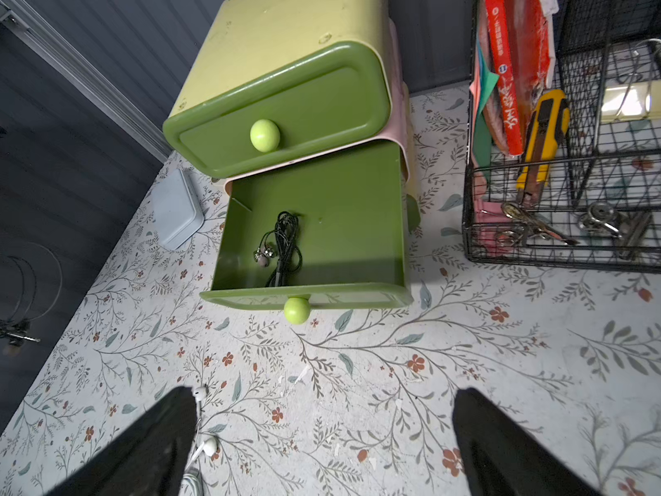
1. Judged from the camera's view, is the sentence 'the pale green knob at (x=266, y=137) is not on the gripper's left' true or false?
False.
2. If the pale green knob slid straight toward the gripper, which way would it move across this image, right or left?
Right.
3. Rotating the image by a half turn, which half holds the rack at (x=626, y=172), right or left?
Left.
